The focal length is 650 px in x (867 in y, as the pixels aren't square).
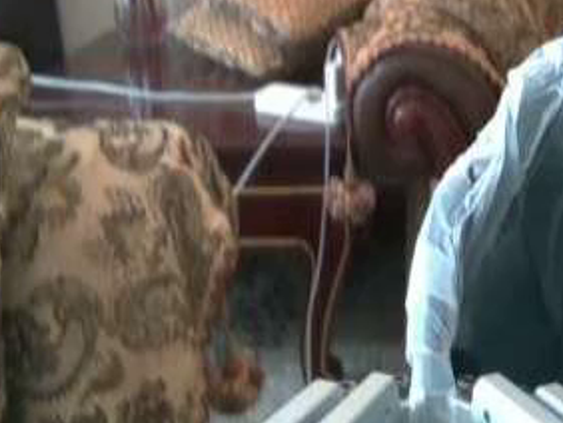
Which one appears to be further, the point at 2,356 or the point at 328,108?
the point at 328,108

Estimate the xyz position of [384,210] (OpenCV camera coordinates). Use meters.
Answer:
(0.207, -0.003, 1.287)

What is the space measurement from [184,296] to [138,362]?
0.069m

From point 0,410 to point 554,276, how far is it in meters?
0.635

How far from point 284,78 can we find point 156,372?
88.6 cm

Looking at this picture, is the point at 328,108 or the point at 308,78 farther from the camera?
the point at 308,78

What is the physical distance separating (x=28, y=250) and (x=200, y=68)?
3.133 ft

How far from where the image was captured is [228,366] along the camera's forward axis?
3.342 feet

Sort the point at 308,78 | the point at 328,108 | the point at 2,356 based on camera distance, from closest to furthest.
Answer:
the point at 2,356, the point at 328,108, the point at 308,78

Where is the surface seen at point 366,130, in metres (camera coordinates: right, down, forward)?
(0.160, -0.115, 1.199)

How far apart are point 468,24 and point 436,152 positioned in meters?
0.236

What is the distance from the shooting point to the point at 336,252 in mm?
1333

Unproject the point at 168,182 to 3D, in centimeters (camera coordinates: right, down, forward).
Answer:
(-12.7, -2.7, 78.7)

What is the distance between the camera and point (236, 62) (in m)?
1.605

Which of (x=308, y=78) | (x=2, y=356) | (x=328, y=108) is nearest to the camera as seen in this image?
(x=2, y=356)

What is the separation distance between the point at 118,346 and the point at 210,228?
0.136 metres

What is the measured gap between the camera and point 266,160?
1.333 meters

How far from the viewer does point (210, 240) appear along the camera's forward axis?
2.567 feet

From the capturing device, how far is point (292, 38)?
58.07 inches

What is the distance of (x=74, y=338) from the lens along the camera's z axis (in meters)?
0.753

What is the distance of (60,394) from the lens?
0.754 metres

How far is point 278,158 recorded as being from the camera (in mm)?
1335
